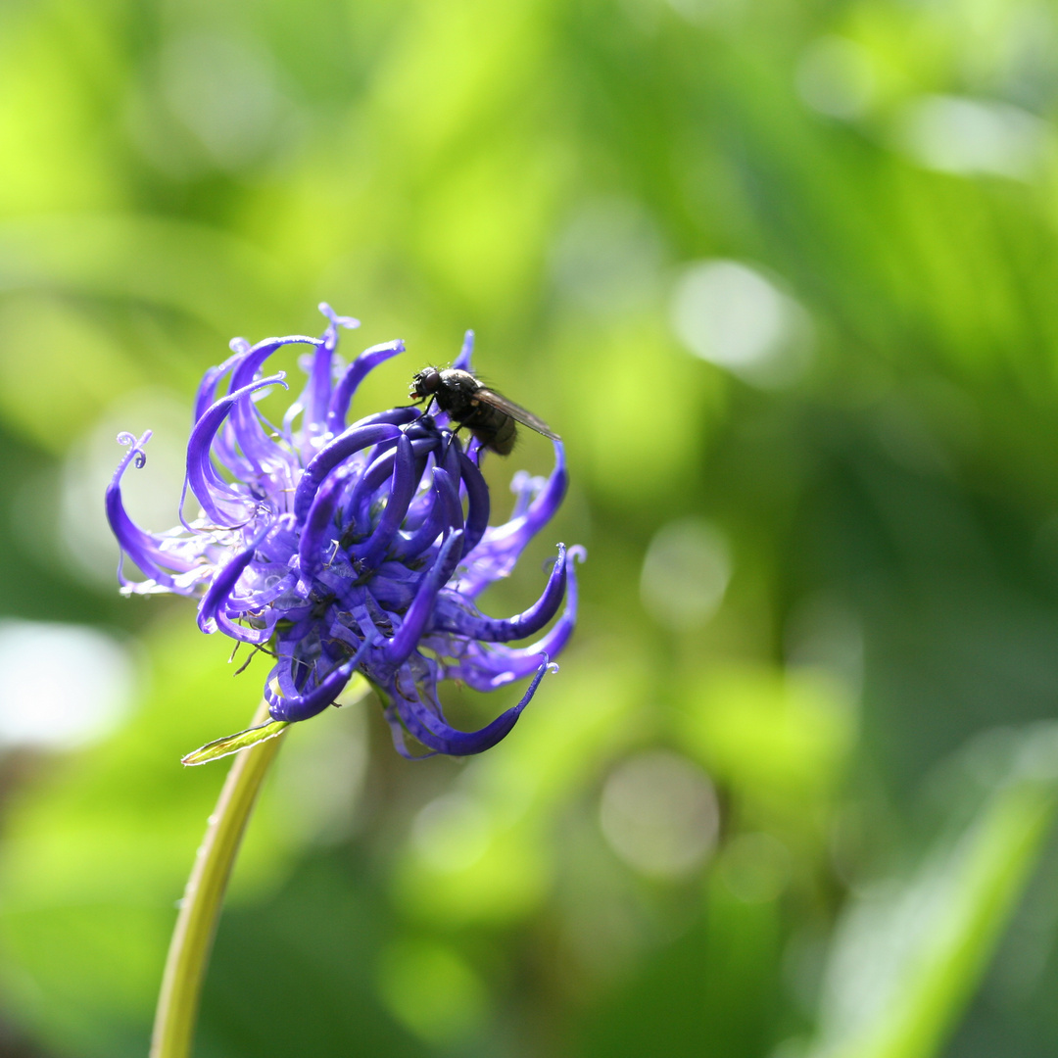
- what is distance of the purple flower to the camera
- 9.0 cm
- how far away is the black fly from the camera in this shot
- 9.5 cm
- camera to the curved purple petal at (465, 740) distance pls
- 8.5 cm
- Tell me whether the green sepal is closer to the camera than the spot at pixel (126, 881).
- yep
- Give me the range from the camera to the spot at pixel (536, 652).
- 9.0 cm
